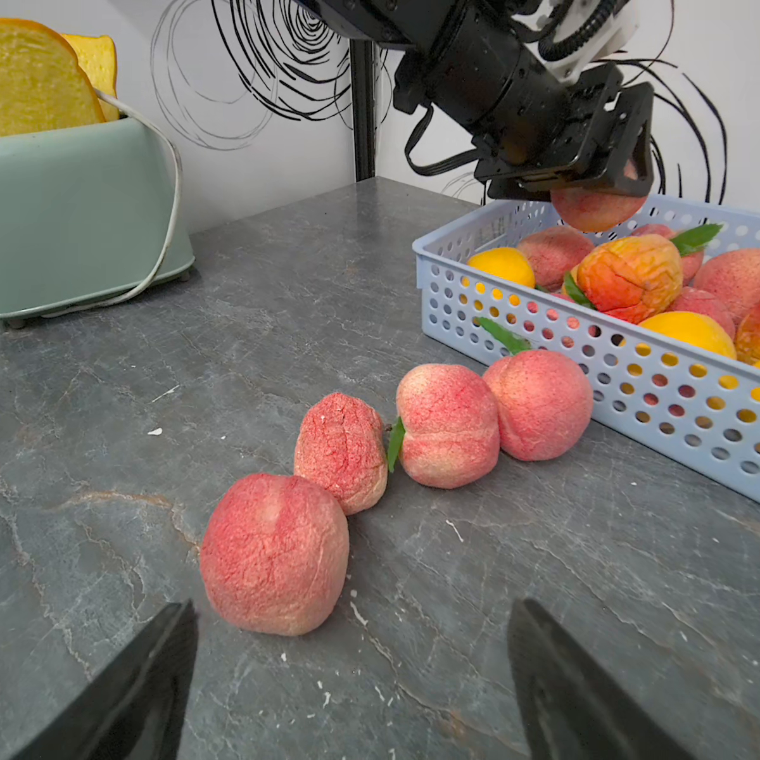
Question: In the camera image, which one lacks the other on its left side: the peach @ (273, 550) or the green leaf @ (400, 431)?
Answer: The peach

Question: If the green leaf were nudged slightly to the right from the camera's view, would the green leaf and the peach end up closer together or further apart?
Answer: Further apart

